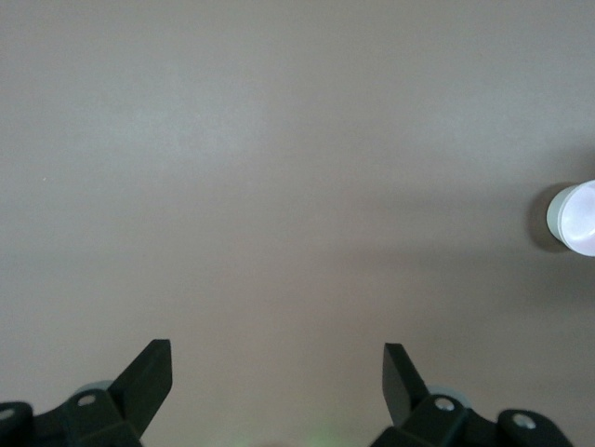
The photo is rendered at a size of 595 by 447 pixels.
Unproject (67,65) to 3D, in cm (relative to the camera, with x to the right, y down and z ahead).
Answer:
(-36.8, -25.6, 56.5)

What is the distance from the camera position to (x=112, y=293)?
2.055 ft

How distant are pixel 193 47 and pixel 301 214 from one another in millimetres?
313

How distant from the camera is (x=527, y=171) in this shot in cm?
58.4

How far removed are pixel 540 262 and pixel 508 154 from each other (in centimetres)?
19.3

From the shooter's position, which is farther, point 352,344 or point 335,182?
point 352,344

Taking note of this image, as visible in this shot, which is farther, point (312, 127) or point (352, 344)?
point (352, 344)

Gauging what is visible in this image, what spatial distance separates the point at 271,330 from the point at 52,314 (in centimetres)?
39.1

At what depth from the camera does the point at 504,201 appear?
1.943 ft

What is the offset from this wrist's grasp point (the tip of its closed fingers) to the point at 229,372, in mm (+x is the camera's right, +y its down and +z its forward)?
(-118, 200, 484)

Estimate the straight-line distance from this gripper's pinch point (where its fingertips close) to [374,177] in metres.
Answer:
0.467

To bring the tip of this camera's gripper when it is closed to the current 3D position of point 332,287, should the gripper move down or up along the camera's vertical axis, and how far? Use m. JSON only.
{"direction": "down", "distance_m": 0.040}

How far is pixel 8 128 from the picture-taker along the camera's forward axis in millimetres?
581

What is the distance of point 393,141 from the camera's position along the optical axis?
1.898 ft

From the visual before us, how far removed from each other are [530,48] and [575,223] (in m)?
0.280

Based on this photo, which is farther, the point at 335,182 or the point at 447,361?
the point at 447,361

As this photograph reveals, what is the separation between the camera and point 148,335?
0.638 metres

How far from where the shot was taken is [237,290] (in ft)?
2.041

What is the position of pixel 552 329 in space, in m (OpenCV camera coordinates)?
(0.441, 0.178, 0.624)

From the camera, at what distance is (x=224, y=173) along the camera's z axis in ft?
1.936

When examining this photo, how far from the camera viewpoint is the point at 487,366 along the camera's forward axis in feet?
2.092

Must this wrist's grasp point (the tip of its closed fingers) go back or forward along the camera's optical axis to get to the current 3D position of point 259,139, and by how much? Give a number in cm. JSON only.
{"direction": "forward", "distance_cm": 41.6}

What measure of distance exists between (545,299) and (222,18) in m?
0.706

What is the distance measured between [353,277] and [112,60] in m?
0.524

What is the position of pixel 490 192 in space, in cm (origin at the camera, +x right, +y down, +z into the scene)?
(31.3, -5.8, 59.0)
